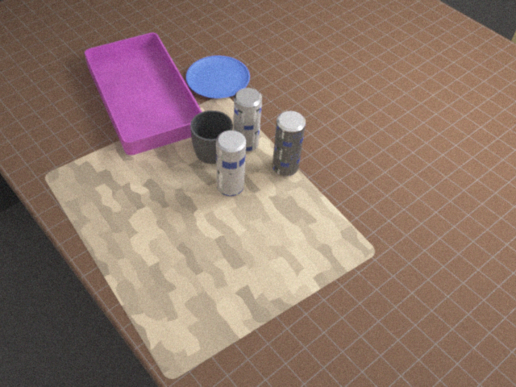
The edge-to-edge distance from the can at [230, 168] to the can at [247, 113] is 6 centimeters.
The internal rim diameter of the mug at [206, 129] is 8 centimeters.
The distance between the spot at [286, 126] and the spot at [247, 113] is 9 centimeters.
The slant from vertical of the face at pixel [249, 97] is 90°.
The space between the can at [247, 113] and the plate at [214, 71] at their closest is 11 centimeters.
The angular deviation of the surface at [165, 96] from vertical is 90°.
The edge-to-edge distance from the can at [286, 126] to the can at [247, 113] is 5 centimeters.
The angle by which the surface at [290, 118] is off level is 0°.
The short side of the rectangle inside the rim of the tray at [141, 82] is 17 centimeters.
